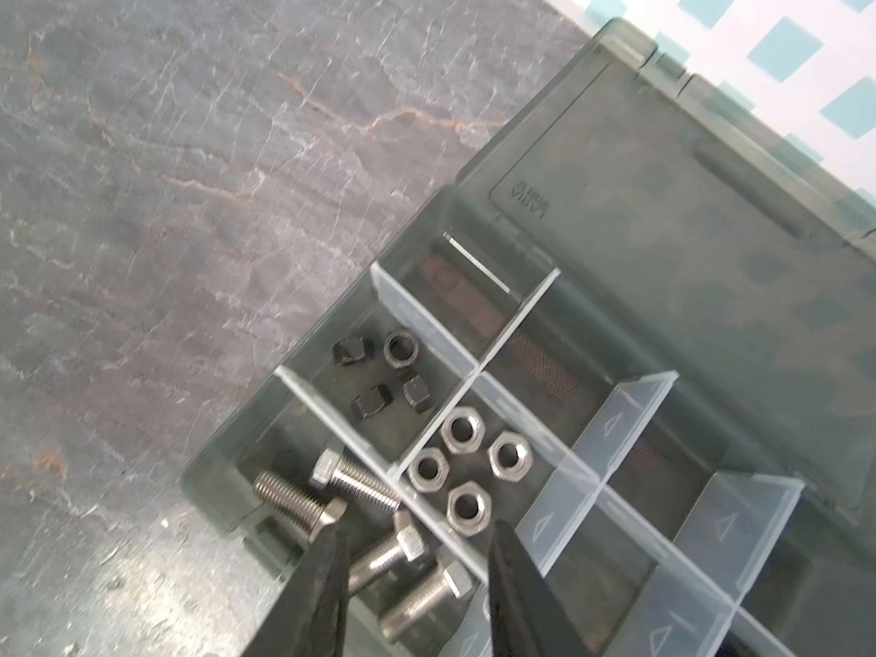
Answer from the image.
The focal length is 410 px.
[request] right of the claw: the silver nut at (511, 454)? Reply YES or NO.
[reply] YES
[request] State the lateral offset of the hex nut at (470, 505) with respect to the gripper tips.
[reply] right: 3.2 cm
[request] What depth would a depth sensor at the camera report for the hex nut at (470, 505)?
[reply] about 23.3 cm
